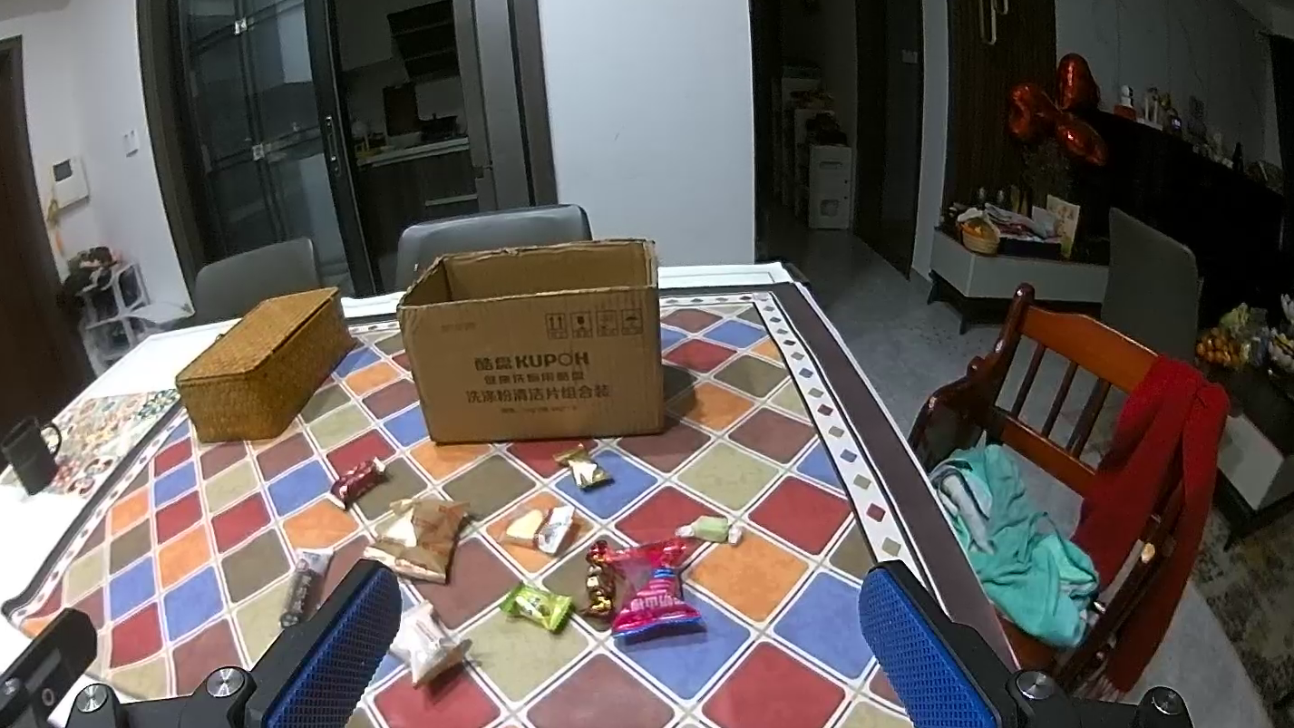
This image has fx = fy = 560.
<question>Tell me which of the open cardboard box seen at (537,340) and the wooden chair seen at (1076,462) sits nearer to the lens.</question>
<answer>open cardboard box</answer>
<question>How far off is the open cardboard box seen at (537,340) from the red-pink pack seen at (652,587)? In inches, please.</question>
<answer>9.2</answer>
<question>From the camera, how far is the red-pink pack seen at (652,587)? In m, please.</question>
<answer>0.346</answer>
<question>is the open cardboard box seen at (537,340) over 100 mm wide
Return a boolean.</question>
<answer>true</answer>
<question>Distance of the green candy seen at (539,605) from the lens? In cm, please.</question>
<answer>35.9</answer>
